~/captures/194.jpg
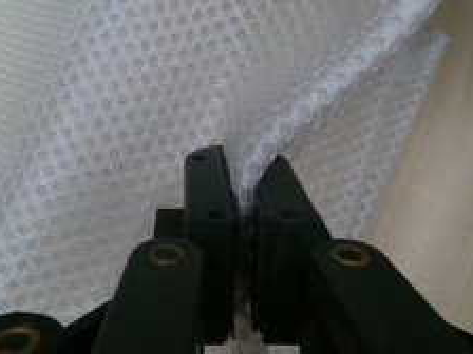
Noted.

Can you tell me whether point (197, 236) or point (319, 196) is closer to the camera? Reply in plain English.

Closer: point (197, 236)

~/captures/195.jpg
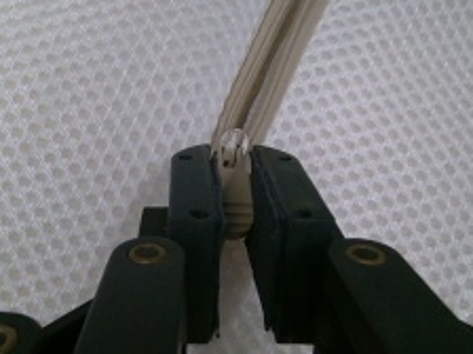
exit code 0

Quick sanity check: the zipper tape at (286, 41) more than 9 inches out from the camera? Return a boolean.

false

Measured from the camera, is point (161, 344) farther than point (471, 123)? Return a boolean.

false

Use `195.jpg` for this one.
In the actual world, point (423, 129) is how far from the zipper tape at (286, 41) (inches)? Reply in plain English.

It's about 1.8 inches.

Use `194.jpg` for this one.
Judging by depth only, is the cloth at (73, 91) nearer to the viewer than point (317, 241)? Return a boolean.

false

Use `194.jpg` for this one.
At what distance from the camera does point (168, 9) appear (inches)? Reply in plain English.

About 5.0 inches from the camera.

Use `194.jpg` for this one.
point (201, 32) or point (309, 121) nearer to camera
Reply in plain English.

Should be point (309, 121).

